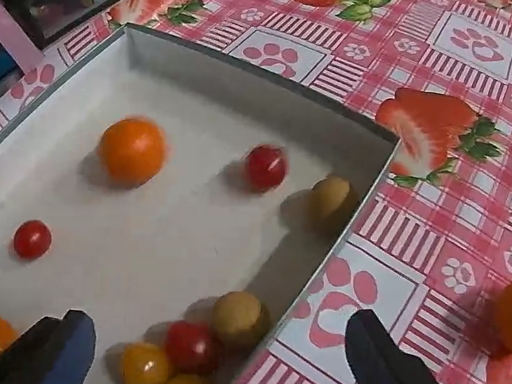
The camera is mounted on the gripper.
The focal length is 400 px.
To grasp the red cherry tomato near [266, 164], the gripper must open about 2.2 centimetres.
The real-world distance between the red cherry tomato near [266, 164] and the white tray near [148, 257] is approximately 7.9 centimetres.
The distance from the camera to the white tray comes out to 20.8 centimetres.
